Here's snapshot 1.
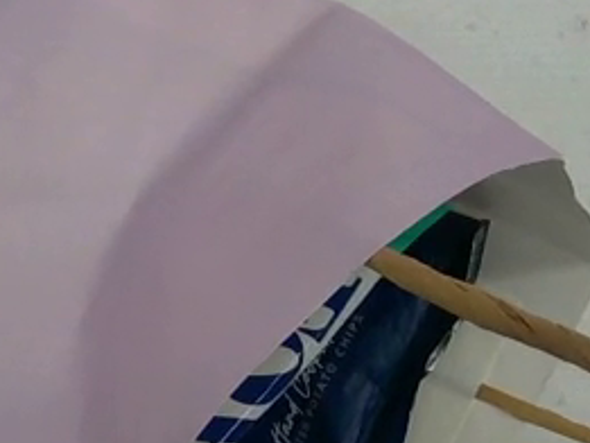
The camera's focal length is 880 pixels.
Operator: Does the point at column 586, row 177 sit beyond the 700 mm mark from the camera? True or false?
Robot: false
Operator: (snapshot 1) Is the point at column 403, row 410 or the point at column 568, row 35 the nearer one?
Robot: point at column 403, row 410
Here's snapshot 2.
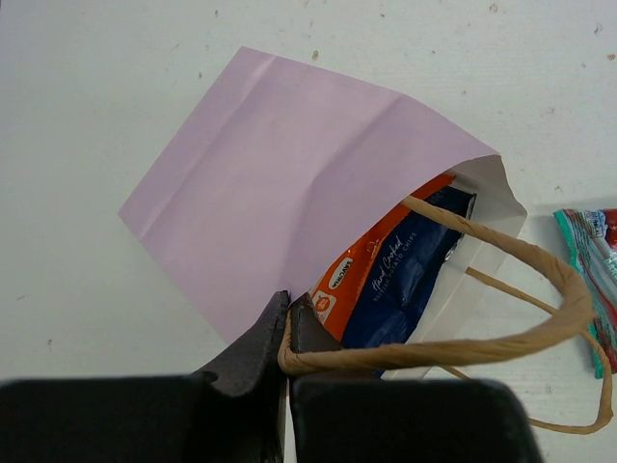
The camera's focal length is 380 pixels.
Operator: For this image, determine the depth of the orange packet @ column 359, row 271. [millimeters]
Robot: 216
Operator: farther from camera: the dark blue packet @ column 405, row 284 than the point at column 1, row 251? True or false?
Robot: false
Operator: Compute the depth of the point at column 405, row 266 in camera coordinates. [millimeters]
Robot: 218
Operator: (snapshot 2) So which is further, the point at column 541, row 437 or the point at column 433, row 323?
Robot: point at column 541, row 437
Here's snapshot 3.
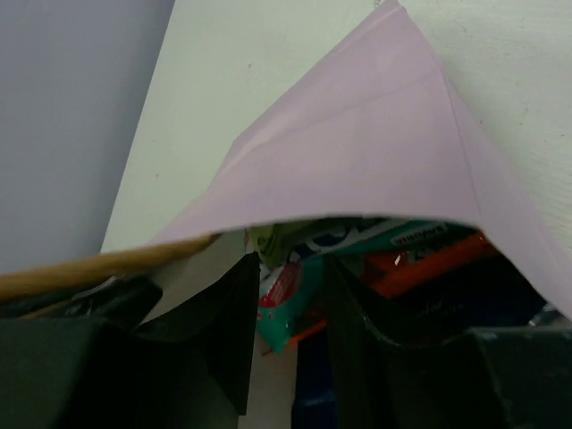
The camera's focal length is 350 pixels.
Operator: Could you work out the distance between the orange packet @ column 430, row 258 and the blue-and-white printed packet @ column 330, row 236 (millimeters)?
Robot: 43
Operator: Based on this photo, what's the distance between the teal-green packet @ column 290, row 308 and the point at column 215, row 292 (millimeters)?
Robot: 80
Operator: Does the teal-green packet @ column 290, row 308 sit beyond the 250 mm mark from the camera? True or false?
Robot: false
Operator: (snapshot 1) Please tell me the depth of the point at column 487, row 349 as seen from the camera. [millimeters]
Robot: 240
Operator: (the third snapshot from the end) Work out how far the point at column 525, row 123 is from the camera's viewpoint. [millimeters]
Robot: 352
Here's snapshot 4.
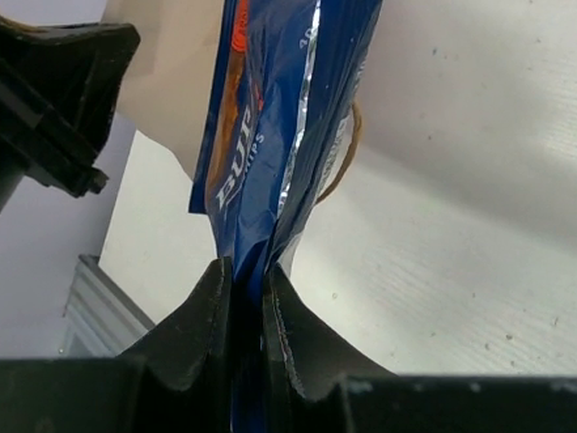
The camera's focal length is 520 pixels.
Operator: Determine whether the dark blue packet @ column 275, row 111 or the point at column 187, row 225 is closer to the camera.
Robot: dark blue packet @ column 275, row 111
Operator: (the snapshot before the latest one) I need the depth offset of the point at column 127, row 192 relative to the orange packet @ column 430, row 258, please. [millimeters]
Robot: 345
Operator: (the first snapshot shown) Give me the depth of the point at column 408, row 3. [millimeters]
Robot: 353
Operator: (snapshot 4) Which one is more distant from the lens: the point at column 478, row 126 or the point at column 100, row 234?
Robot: point at column 100, row 234
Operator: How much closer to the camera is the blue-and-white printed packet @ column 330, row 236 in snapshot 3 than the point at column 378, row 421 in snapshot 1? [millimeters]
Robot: 80
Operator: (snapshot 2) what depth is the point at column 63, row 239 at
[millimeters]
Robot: 336
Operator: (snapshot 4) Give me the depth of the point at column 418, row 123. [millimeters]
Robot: 386
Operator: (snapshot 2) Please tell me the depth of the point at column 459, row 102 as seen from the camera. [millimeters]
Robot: 324
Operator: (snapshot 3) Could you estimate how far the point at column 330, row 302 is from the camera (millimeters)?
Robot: 128
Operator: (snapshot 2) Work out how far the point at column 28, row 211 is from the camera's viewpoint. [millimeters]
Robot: 341
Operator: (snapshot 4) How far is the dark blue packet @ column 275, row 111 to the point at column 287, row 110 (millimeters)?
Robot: 4
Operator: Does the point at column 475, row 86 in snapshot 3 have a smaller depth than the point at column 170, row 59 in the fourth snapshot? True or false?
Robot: true
